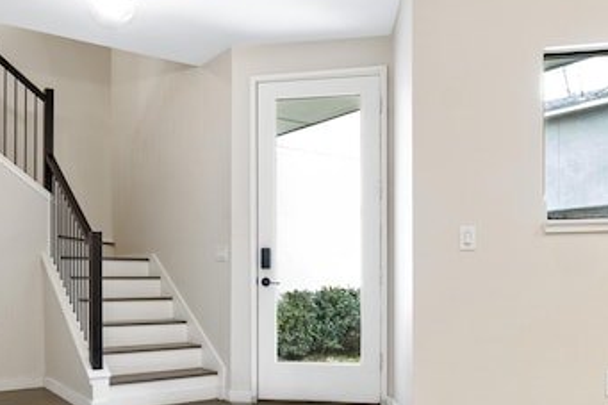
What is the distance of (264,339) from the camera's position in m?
4.24

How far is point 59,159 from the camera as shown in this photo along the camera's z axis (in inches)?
243

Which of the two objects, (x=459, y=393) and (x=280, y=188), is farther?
(x=280, y=188)

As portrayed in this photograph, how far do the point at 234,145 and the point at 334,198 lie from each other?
0.88m

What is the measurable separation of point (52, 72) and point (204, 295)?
3444 millimetres

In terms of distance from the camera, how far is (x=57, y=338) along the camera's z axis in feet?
14.2

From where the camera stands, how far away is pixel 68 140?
20.6ft

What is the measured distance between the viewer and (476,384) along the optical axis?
306cm

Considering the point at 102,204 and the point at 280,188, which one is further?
the point at 102,204

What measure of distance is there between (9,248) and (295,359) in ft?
8.55

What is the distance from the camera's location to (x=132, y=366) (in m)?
4.16

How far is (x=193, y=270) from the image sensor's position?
475 centimetres

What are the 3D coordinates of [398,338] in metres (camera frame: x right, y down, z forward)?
(0.61, 0.91, 3.81)

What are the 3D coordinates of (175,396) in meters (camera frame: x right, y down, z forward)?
(-0.96, 1.46, 4.04)

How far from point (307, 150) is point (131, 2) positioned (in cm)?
170

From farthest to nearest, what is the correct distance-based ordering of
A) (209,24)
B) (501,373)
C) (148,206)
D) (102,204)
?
1. (102,204)
2. (148,206)
3. (209,24)
4. (501,373)

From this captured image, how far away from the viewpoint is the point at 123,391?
149 inches

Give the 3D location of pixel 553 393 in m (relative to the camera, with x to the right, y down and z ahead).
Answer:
(1.26, 0.99, 3.03)

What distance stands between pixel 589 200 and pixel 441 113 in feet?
2.93

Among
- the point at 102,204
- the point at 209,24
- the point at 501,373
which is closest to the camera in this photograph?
the point at 501,373

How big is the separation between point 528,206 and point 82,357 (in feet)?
9.89

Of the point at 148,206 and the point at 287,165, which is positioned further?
the point at 148,206

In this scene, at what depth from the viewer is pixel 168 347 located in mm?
4421
